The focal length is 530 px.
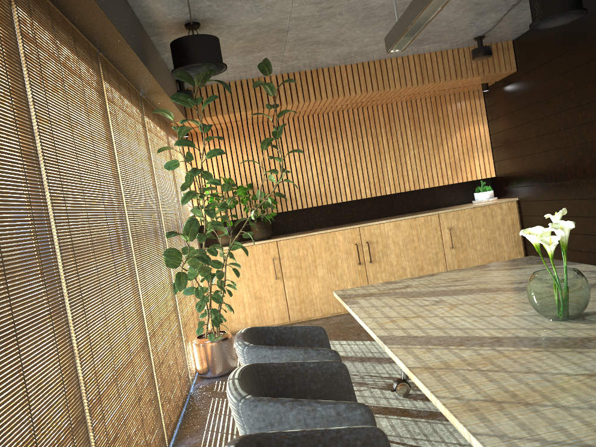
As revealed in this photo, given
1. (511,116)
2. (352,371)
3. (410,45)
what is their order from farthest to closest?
1. (511,116)
2. (410,45)
3. (352,371)

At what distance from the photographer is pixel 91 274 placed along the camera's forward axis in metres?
2.96

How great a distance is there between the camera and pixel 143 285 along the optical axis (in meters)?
4.13

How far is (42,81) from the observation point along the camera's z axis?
270cm

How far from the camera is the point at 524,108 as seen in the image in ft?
24.4

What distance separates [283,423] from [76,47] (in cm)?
264

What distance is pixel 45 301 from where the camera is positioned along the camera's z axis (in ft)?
7.58

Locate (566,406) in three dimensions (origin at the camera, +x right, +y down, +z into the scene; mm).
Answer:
(871, 594, 1721)

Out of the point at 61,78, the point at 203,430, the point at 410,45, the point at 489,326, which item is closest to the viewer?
the point at 489,326

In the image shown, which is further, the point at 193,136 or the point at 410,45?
the point at 193,136

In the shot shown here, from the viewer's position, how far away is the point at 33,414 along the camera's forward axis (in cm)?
202

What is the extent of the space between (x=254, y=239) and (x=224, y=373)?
262 centimetres

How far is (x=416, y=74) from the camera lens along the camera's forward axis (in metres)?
7.38

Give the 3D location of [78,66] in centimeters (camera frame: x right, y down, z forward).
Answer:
(-139, -99, 338)

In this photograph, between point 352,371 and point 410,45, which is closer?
point 352,371

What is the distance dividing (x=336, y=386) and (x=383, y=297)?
1.20 meters

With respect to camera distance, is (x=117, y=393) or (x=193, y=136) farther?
(x=193, y=136)

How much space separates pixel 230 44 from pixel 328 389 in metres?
3.98

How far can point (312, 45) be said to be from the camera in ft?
20.0

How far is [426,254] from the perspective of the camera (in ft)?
26.1

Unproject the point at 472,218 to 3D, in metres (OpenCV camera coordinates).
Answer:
(2.63, -0.08, 7.99)

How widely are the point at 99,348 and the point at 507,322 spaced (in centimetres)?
219

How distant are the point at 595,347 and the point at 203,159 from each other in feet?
22.3
